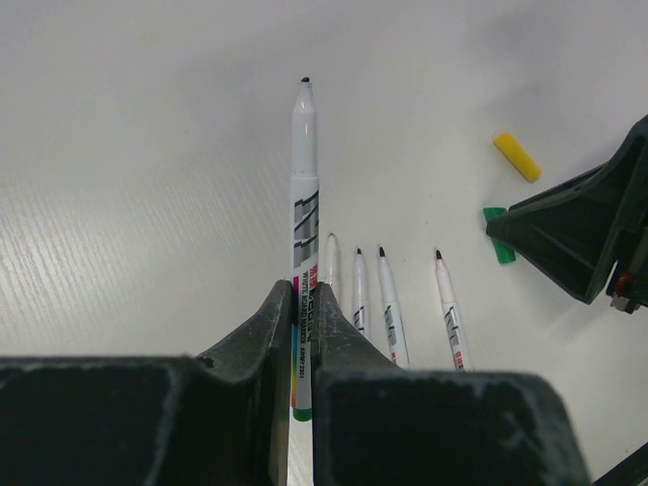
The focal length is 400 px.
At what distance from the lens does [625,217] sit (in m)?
0.19

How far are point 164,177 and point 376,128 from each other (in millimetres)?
145

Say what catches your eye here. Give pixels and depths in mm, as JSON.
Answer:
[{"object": "grey-white pen", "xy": [304, 203], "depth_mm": 130}]

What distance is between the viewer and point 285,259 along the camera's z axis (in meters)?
0.25

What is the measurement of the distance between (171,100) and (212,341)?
15.3cm

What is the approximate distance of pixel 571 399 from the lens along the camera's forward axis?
0.911ft

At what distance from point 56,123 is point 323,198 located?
16.7 centimetres

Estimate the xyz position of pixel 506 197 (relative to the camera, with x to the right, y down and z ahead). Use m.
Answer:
(0.136, -0.035, 0.291)

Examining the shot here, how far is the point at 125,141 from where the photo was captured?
9.45 inches

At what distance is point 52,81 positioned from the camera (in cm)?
23.7

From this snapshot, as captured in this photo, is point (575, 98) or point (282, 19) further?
point (575, 98)

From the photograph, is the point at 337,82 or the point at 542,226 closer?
the point at 542,226

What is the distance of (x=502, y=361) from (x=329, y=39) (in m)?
0.26

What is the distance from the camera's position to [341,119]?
27.3 centimetres

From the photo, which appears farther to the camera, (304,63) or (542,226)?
(304,63)

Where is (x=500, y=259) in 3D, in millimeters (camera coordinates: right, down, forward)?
(126, 10, 280)

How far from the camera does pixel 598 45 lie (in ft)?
1.10

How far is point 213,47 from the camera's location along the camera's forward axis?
26.2 cm
